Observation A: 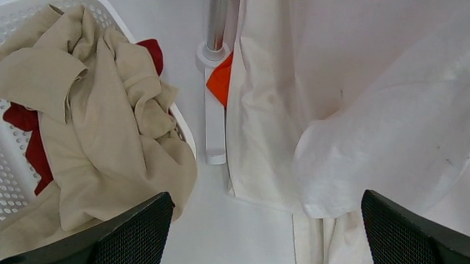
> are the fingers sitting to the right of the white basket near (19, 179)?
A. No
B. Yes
B. Yes
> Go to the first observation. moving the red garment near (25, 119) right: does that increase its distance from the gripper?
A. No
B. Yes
A. No
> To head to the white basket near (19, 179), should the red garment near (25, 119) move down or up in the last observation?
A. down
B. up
A. down
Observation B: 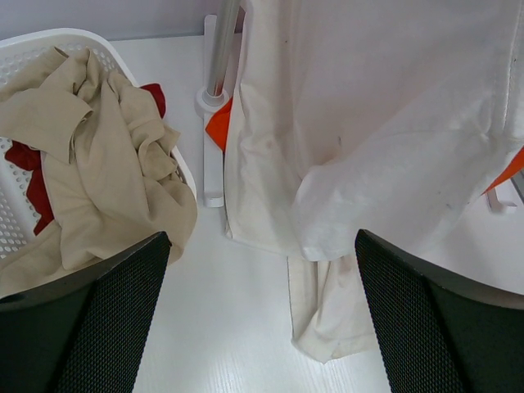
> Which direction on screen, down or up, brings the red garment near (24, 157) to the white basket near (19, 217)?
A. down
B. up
A. down
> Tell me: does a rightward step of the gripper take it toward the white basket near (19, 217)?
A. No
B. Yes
A. No
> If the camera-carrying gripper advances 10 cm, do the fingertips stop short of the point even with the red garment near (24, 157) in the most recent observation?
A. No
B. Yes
B. Yes
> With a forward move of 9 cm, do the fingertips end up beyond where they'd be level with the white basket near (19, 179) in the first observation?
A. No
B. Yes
A. No
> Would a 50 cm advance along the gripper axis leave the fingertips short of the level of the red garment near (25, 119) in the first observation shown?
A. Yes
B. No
B. No
